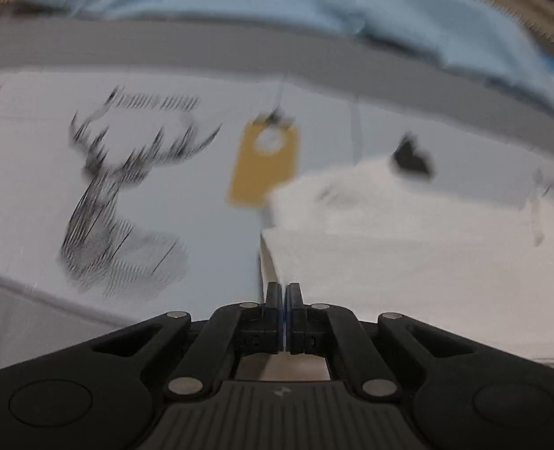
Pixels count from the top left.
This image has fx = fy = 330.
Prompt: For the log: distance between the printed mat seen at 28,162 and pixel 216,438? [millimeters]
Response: approximately 391 millimeters

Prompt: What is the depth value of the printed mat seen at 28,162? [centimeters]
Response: approximately 30.1 centimeters

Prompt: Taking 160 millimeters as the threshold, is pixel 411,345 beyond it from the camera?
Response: nope

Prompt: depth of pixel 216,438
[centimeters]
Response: approximately 4.8 centimeters

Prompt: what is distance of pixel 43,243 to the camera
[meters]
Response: approximately 0.261 meters

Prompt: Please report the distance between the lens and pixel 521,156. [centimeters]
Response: approximately 40.3 centimeters

